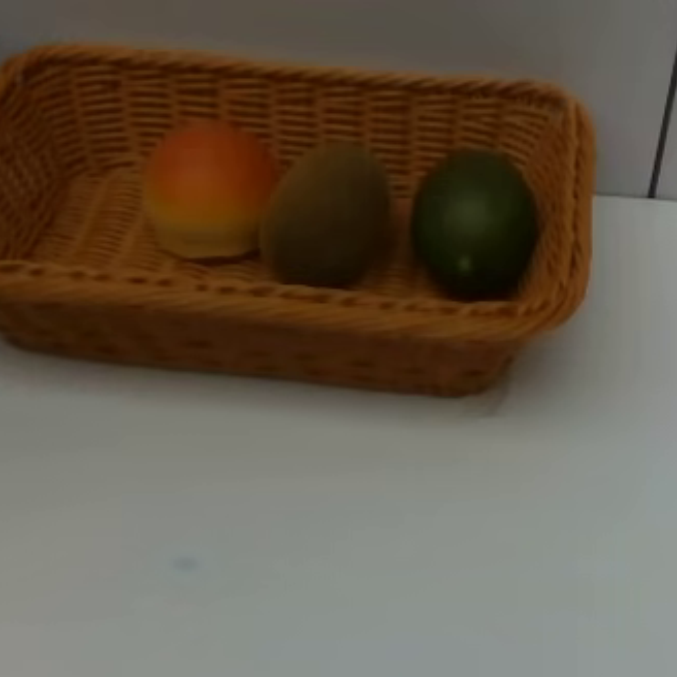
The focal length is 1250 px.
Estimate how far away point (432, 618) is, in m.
0.49
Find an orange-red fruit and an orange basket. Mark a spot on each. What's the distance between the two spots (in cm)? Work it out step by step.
Orange-red fruit: at (209, 176), depth: about 60.3 cm
Orange basket: at (25, 221), depth: about 63.0 cm
Gap across the image: about 9.6 cm
Depth gap = 63.0 - 60.3 = 2.7 cm
Straight-line distance = sqrt(gap across the image^2 + depth gap^2) = sqrt(9.6^2 + 2.7^2) = 10.0 cm
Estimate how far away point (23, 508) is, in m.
0.52
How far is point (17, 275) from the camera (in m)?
0.52
